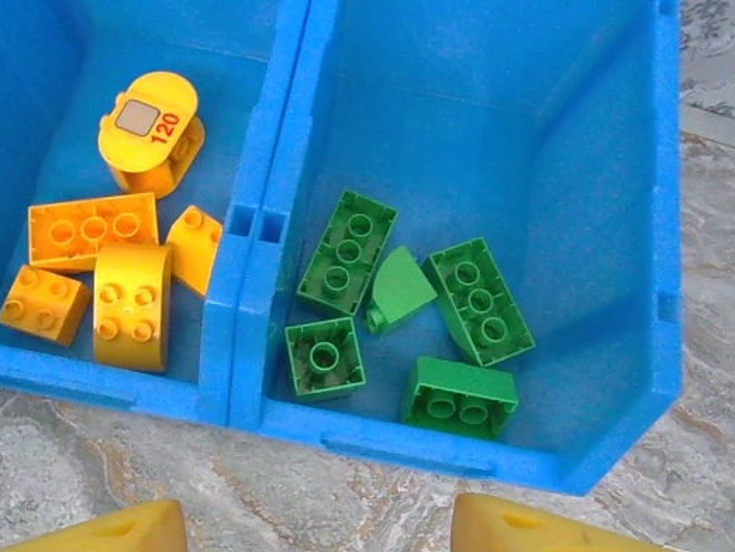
**Question:** right or left: where does the yellow-orange lego seen at (x=45, y=304) have to go to get to the green brick seen at (x=476, y=304)?
**Answer:** right

**Question:** Would a 0.097 m advance of the gripper push its fingertips past the spot where they're even with the yellow-orange lego seen at (x=45, y=304)? (Y/N)
**Answer:** N

